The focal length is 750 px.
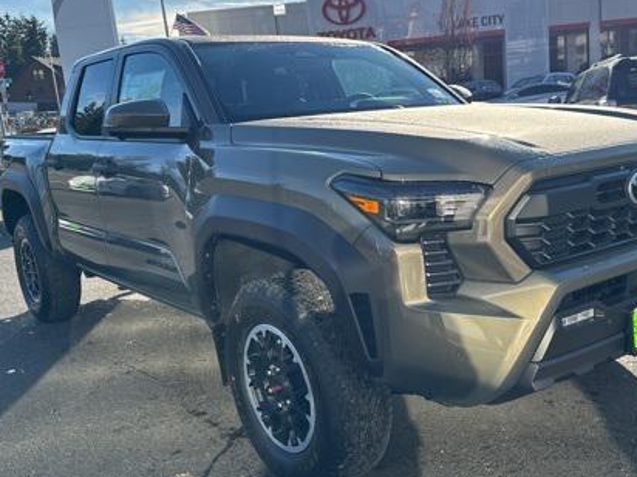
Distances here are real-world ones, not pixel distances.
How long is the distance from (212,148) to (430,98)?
1.40m

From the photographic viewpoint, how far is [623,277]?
2.80 meters

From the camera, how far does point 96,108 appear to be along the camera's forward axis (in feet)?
16.3

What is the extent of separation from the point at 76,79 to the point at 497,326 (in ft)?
13.0

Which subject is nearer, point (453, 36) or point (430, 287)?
point (430, 287)

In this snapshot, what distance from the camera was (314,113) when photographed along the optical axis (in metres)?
3.78

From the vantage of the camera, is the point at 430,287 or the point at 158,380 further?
the point at 158,380

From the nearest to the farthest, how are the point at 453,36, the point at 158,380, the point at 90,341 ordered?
the point at 158,380
the point at 90,341
the point at 453,36

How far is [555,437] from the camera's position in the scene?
344 centimetres

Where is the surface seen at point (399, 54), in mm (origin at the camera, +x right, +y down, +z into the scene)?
(531, -1202, 4884)

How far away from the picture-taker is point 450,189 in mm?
2620

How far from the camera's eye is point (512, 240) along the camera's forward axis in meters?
2.60

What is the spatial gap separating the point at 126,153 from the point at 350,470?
89.6 inches

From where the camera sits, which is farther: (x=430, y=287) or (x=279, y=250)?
(x=279, y=250)

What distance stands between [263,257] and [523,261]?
130cm

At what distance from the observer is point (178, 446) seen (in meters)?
3.78

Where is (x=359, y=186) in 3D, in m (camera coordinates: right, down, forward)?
(0.15, -0.19, 2.74)

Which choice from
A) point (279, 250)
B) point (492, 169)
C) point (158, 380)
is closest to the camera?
point (492, 169)

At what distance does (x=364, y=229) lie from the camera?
2691 mm

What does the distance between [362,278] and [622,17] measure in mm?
38072

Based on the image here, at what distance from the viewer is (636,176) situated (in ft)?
9.58

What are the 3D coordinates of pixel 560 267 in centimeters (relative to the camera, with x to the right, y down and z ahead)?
(88, 11, 266)

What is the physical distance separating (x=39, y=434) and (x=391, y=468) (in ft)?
6.38
